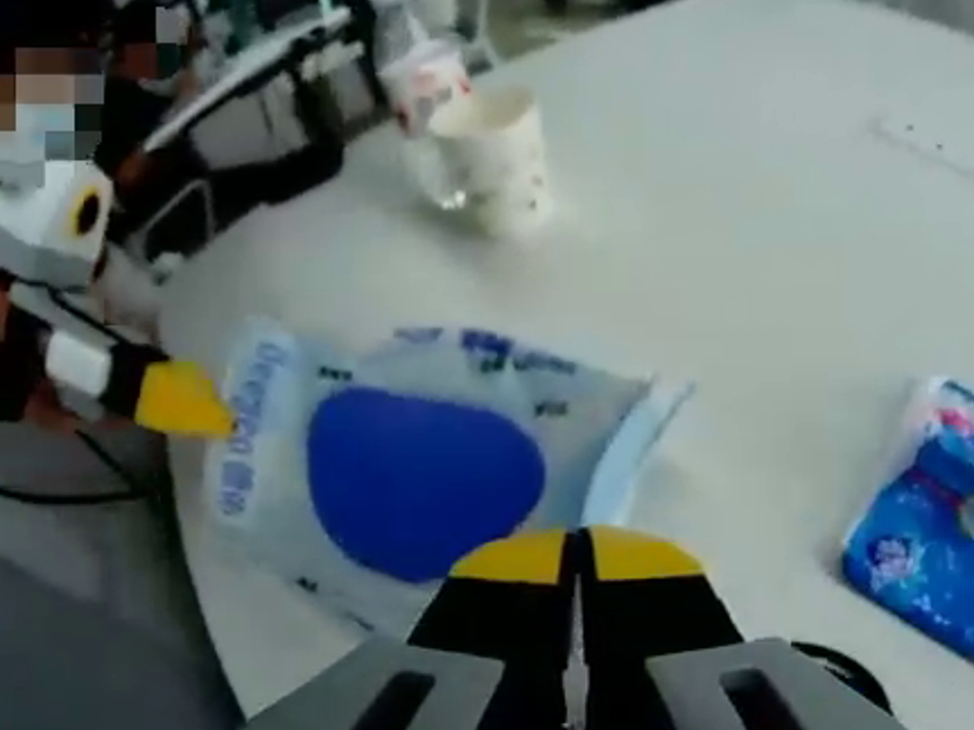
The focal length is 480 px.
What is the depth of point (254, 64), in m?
0.384
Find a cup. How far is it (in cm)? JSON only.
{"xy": [500, 166], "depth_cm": 26.1}
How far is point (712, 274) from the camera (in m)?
0.249
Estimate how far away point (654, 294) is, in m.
0.247
